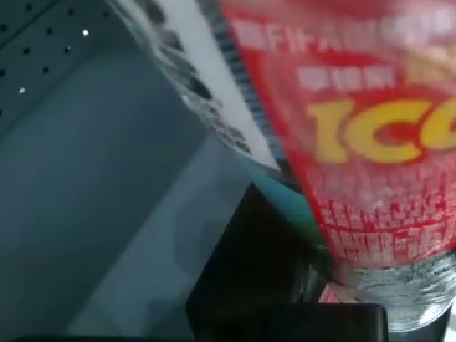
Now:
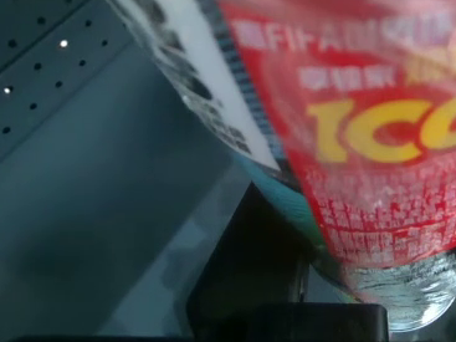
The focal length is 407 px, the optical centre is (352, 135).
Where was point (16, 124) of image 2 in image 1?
[8, 108]
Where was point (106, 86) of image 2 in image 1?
[90, 71]
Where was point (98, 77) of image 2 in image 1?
[83, 64]
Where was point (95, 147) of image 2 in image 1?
[82, 126]
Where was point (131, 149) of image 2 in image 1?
[117, 126]
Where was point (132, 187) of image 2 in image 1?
[120, 159]
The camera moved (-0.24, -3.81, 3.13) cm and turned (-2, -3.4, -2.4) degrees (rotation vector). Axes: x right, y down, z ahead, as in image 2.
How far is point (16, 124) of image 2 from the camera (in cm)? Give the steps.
Match in image 1: (8, 108)
Lens distortion: too large to triangulate
Depth by eye ≈ 30.7 cm
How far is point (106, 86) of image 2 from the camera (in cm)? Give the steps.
Match in image 1: (90, 71)
Lens distortion: small
With the camera's turn undone = (90, 71) rotated by (2, 3.4, 2.4) degrees = (124, 49)
Shift in y = 49 - 86 = -37 px
Pixels from centre = 49 - 135 = -86 px
Depth = (focal length × move down - pixels from centre × move ahead) / shift = (407 × (-3.81) - (-86) × 3.13) / (-37) = (-1550.67 - (-269.18)) / (-37) = -1281.49 / (-37) = 34.6 cm
